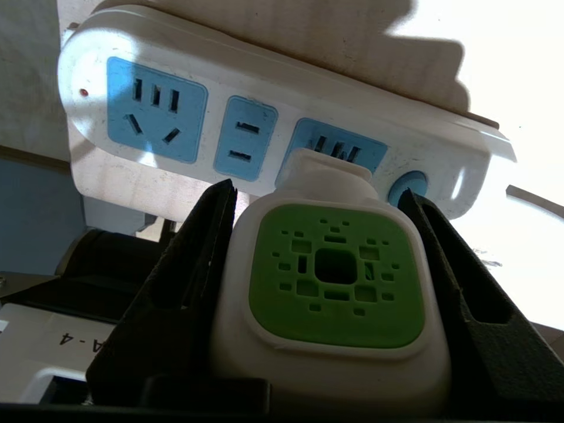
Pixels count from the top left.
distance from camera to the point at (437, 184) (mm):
158
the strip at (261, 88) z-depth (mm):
140
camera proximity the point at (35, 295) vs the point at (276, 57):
point at (276, 57)
